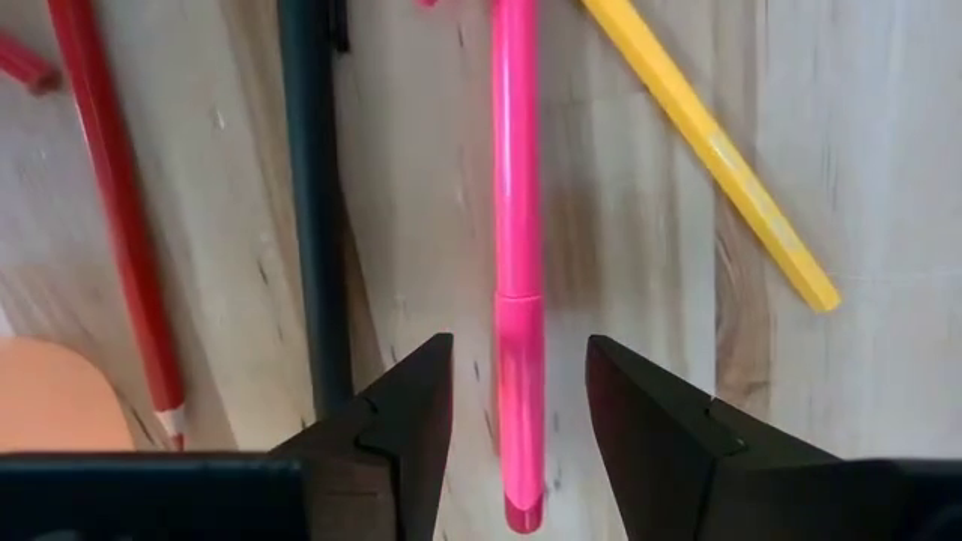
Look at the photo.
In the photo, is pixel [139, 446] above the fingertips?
No.
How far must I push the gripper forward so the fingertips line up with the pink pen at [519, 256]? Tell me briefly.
Still 7 mm.
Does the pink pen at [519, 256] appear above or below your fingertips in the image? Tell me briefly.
In the image, the pink pen at [519, 256] is above the fingertips.
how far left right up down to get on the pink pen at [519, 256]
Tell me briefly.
About 2 mm to the left and 22 mm up.
